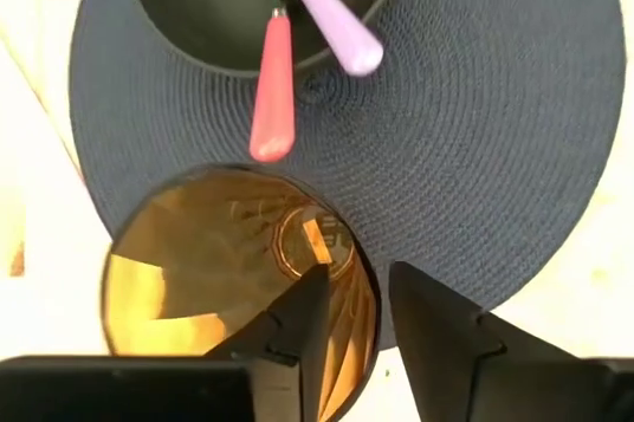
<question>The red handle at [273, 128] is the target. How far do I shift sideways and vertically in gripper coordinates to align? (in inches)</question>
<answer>1.2 to the left and 1.3 up</answer>
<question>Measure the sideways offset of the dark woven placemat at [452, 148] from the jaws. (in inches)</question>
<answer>2.9 to the right</answer>
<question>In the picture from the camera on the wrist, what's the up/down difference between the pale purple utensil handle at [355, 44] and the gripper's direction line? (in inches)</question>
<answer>2.6 up</answer>
